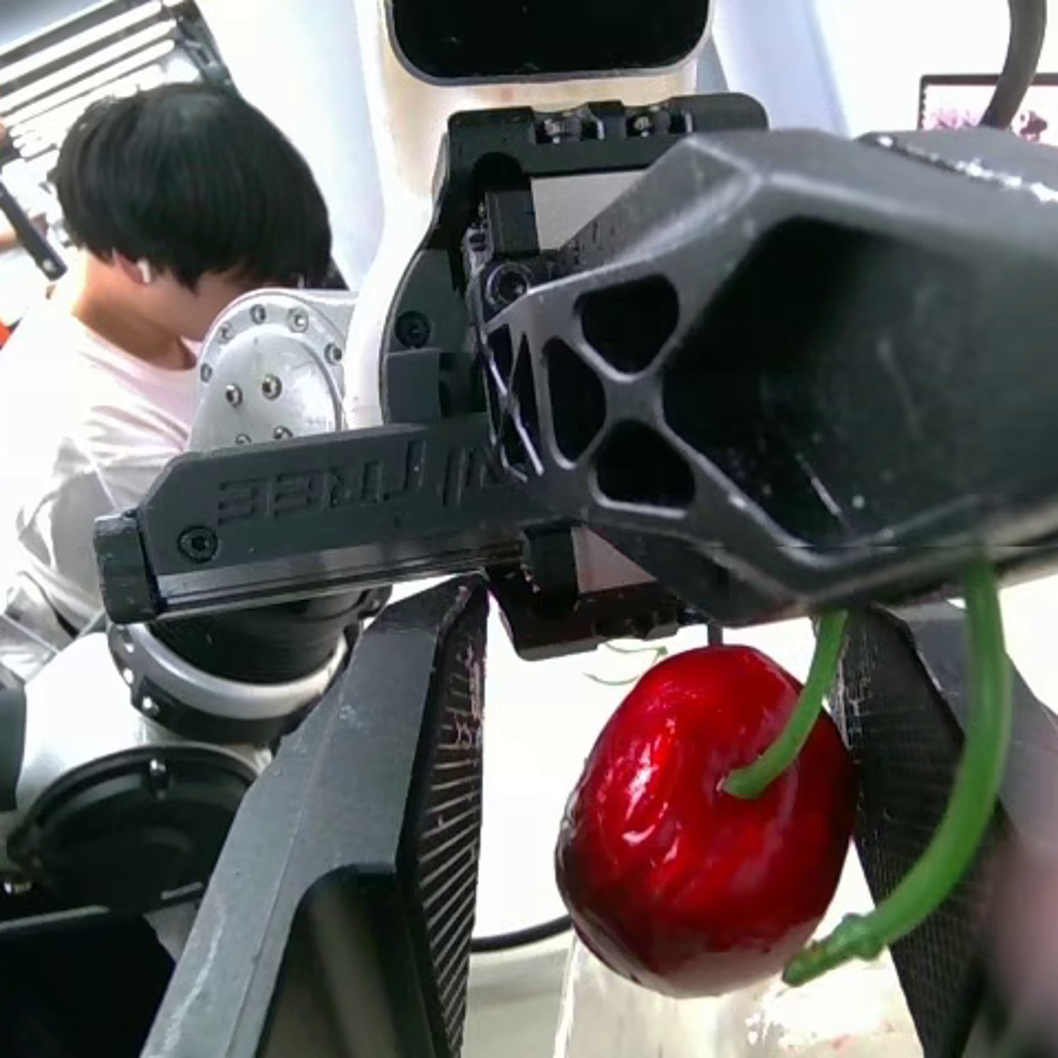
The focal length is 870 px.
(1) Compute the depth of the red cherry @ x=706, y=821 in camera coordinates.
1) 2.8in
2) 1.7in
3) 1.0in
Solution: 1
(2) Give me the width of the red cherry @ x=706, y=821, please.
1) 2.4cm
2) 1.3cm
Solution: 1
